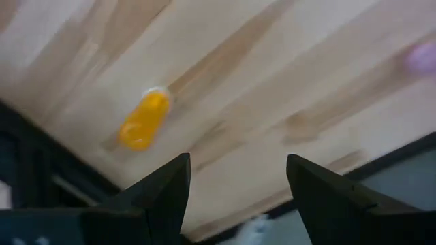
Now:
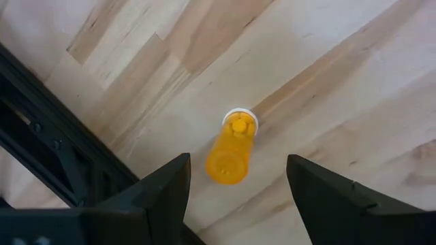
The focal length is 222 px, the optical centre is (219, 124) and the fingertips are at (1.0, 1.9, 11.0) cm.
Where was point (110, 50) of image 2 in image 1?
[23, 32]
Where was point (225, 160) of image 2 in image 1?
[141, 131]
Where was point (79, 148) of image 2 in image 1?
[5, 130]
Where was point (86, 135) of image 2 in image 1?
[10, 112]
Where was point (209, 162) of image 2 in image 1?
[124, 132]
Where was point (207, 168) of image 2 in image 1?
[121, 136]
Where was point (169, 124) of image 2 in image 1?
[95, 100]
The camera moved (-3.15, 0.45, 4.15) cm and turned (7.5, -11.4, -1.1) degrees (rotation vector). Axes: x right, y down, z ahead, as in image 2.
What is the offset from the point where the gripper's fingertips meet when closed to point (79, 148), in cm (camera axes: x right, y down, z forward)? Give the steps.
Match in image 1: (5, 130)
Lens distortion: small
Without the rotation = (5, 130) rotated by (-7.5, 11.4, 1.1) degrees = (75, 153)
Parallax in y = 153 − 148 = 5 px, too small to triangulate
Depth by eye ≈ 20.0 cm
Right of the camera ≈ -12.8 cm
Down from the camera ≈ 2.2 cm
From the fingertips = (right, down, depth) − fingertips = (-12.8, 2.2, 20.0) − (1.0, 1.9, 11.0) = (-13.8, 0.3, 9.0) cm
Is that point where the fingertips would close? no
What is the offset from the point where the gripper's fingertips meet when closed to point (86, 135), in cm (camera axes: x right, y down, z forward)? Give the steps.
Match in image 1: (10, 112)
Lens distortion: small
Without the rotation = (10, 112) rotated by (-7.5, 11.4, 1.1) degrees = (81, 138)
Parallax in x = 81 − 86 = -5 px, too small to triangulate
Depth by eye ≈ 20.4 cm
Right of the camera ≈ -12.4 cm
Down from the camera ≈ 1.0 cm
From the fingertips = (right, down, depth) − fingertips = (-12.4, 1.0, 20.4) − (1.0, 1.9, 11.0) = (-13.4, -0.9, 9.4) cm
Is that point where the fingertips would close? no
